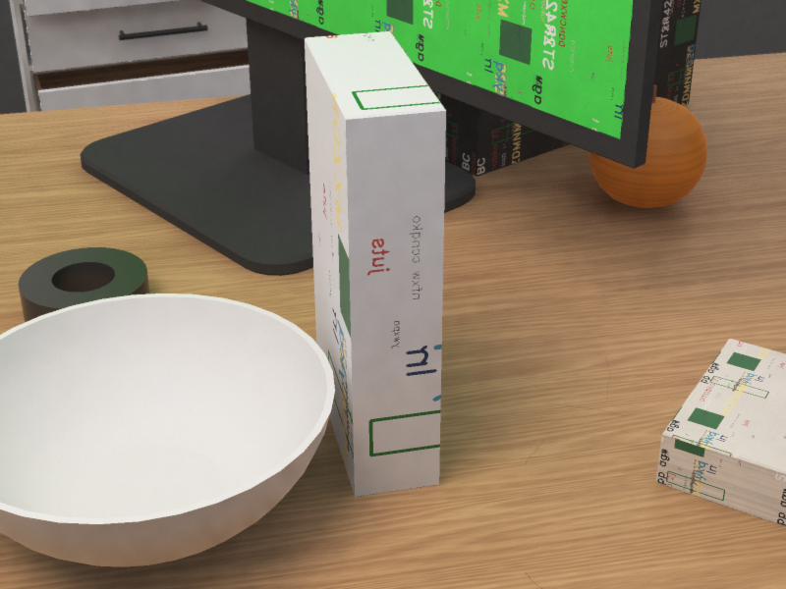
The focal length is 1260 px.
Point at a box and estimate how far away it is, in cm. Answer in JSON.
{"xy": [378, 254], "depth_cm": 47.0}
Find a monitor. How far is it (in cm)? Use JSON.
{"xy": [460, 54], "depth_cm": 62.4}
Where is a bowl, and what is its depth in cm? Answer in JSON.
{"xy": [153, 425], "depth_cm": 55.9}
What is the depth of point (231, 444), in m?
0.547
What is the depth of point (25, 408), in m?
0.539
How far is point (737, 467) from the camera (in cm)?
50.7
